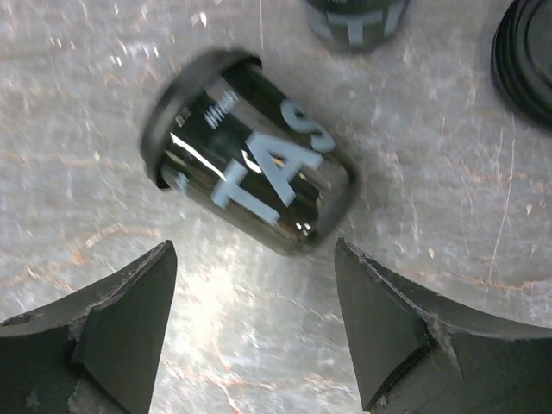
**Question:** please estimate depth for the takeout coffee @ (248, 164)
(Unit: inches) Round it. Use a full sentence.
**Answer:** The depth of the takeout coffee @ (248, 164) is 7 inches.

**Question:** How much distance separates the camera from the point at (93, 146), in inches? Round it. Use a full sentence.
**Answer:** From where the picture was taken, the point at (93, 146) is about 11 inches away.

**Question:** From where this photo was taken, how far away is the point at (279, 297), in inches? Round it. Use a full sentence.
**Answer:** The point at (279, 297) has a depth from the camera of 9 inches.

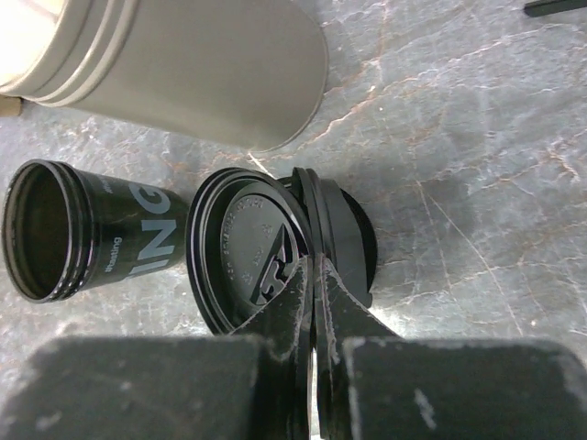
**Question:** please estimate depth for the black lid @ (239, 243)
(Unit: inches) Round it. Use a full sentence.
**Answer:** The depth of the black lid @ (239, 243) is 8 inches.

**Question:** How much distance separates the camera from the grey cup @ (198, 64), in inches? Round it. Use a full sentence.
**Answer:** From where the picture was taken, the grey cup @ (198, 64) is about 7 inches away.

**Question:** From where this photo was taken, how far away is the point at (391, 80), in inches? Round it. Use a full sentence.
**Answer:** The point at (391, 80) has a depth from the camera of 9 inches.

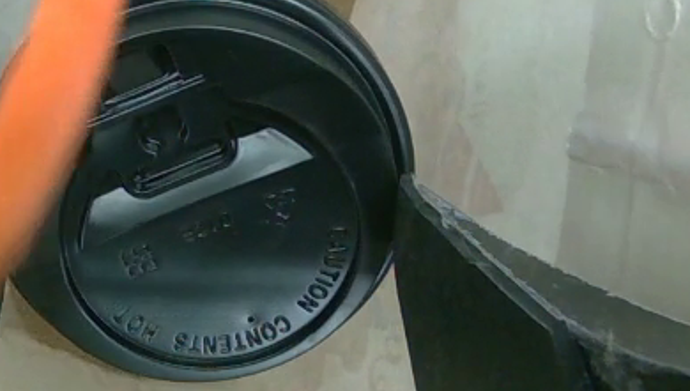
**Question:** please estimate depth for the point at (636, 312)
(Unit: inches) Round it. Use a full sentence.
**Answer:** The depth of the point at (636, 312) is 4 inches.

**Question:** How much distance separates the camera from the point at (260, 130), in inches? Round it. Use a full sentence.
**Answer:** From where the picture was taken, the point at (260, 130) is about 6 inches away.

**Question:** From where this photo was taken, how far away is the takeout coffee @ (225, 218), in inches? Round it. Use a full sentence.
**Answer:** The takeout coffee @ (225, 218) has a depth from the camera of 6 inches.

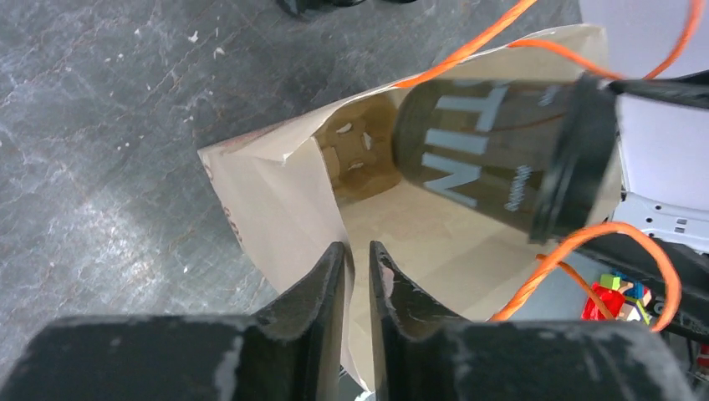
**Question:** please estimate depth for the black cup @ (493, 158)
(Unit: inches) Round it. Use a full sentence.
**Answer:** The depth of the black cup @ (493, 158) is 7 inches.

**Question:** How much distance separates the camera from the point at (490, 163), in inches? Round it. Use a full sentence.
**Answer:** From where the picture was taken, the point at (490, 163) is about 7 inches away.

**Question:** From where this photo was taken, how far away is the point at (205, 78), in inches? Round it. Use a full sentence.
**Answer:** The point at (205, 78) has a depth from the camera of 14 inches.

